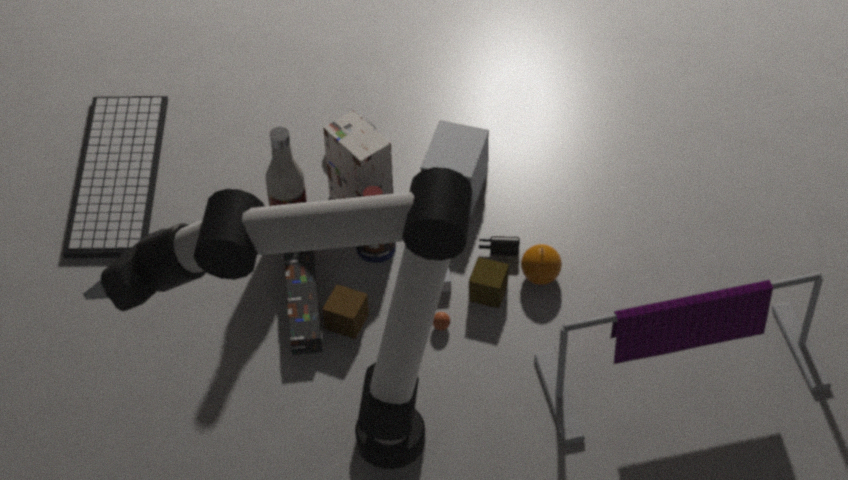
Query: For the keyboard, is its width over 6 centimetres?
Result: Yes.
